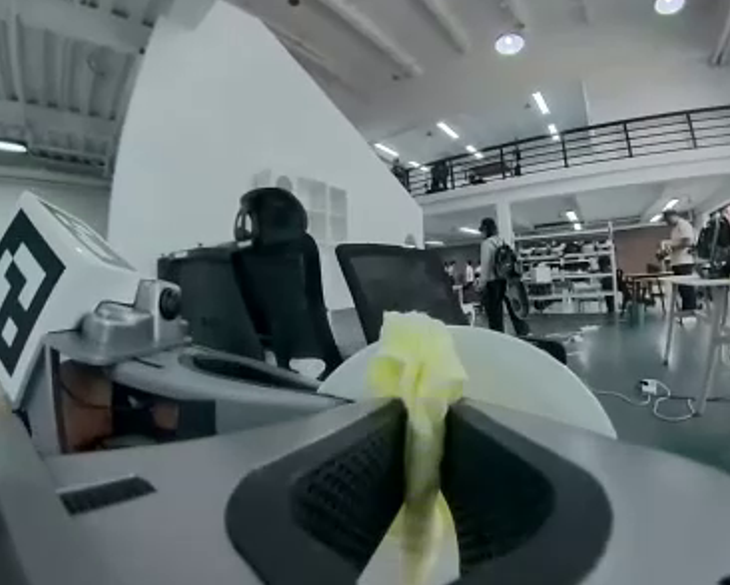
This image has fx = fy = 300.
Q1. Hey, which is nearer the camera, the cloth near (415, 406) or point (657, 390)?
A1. The closer one is the cloth near (415, 406).

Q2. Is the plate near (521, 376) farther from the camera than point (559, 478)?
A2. Yes

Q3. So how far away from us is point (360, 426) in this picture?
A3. It's roughly 9 centimeters from the lens.

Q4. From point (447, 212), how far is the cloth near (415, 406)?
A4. About 632 centimeters.

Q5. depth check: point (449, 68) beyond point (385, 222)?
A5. Yes

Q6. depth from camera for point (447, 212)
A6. Roughly 595 centimeters from the viewpoint.

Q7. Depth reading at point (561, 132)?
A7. It's 440 centimeters away.

